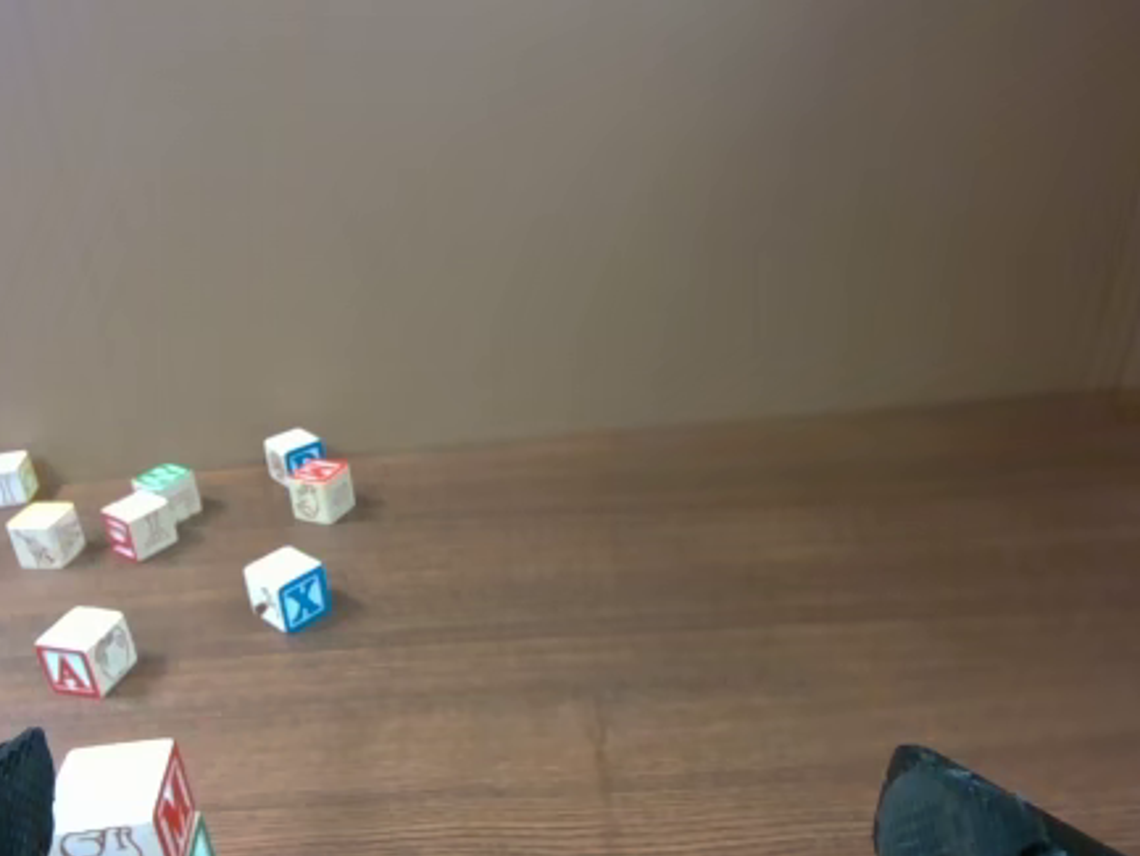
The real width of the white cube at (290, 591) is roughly 4.3 centimeters.
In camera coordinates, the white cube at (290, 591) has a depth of 43.8 centimeters.
